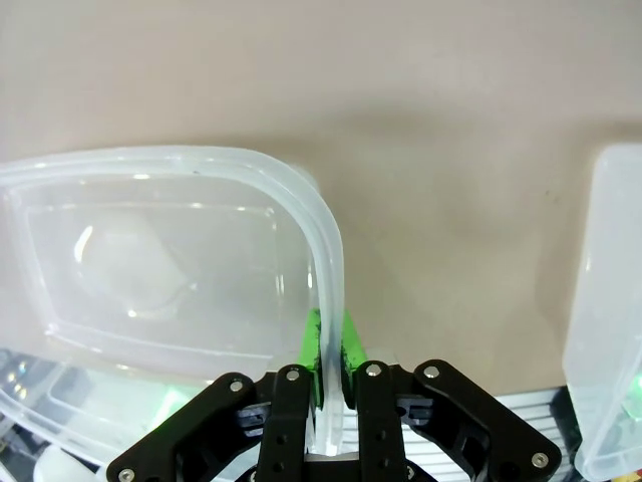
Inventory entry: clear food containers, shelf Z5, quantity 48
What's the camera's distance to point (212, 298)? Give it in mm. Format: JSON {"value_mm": 240}
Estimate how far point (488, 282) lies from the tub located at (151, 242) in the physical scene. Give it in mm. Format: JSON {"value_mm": 221}
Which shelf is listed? shelf Z5
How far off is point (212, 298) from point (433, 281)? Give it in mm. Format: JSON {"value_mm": 146}
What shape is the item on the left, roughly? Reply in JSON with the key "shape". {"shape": "rounded rectangle"}
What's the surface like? plain, smooth and beige
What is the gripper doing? gripping a clear plastic container by its rim
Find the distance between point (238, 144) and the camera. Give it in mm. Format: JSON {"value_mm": 200}
